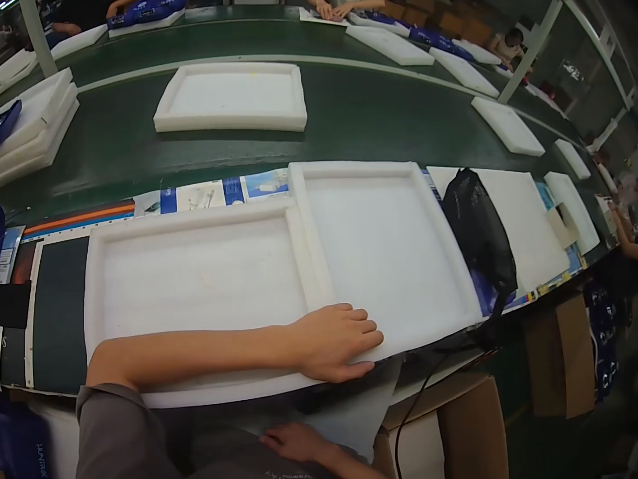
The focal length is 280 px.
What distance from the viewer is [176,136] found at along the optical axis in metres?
0.547

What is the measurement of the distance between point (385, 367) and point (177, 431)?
1.656 feet

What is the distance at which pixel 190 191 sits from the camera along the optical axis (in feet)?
1.530

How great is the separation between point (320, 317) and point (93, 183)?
532mm

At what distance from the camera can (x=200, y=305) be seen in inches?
14.01

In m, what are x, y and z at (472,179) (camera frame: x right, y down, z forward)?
(0.382, -0.150, 0.595)

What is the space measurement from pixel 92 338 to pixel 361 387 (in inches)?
22.43

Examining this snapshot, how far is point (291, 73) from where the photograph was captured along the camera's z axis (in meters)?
0.713

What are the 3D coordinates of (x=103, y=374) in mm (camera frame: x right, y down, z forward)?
(-236, 149, 210)

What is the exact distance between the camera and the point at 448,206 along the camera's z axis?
0.551 m

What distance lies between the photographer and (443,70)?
1116mm

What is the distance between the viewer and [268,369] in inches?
11.52

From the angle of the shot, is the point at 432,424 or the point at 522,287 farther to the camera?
the point at 432,424

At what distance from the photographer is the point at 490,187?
578mm

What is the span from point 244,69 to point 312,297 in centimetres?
70.7

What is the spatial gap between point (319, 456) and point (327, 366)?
25.9cm

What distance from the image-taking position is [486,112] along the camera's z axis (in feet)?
3.093

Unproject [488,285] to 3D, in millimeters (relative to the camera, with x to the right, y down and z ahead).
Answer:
(371, 92, 512)

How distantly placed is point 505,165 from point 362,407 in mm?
904
